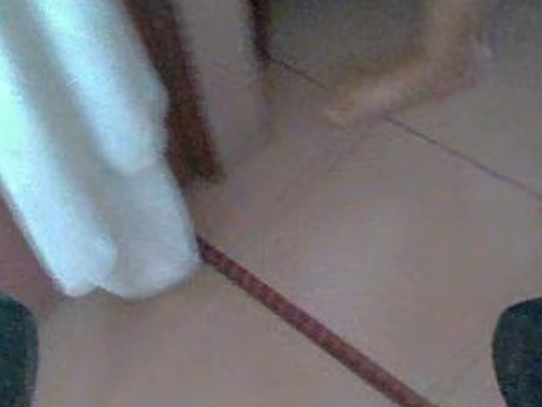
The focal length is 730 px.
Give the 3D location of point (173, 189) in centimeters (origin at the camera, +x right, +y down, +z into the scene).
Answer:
(-10.6, -1.5, 78.5)

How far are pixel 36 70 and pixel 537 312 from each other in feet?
1.714

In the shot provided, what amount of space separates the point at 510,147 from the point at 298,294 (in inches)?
12.77

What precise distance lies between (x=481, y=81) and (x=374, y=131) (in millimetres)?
158

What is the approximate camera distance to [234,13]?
872mm

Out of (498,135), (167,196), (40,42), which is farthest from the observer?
(498,135)

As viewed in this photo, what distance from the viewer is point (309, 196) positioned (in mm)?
936

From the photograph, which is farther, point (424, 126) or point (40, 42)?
point (424, 126)

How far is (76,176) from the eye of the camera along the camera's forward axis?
642 millimetres

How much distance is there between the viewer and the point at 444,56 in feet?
3.265

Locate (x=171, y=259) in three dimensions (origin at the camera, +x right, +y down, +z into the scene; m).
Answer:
(-0.115, 0.064, 0.832)

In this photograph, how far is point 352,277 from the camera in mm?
864

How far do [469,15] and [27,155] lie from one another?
615 mm

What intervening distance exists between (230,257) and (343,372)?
0.204 meters

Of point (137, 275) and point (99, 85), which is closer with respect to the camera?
point (99, 85)

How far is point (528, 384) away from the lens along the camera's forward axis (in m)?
0.094

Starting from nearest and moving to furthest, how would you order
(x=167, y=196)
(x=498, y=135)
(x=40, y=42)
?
1. (x=40, y=42)
2. (x=167, y=196)
3. (x=498, y=135)

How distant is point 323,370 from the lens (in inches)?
31.57

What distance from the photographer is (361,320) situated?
32.84 inches

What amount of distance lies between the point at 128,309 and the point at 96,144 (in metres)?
0.294

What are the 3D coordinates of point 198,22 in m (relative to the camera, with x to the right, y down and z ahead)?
(-0.083, -0.201, 0.832)

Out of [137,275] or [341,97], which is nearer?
[137,275]

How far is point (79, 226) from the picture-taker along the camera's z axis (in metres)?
0.694
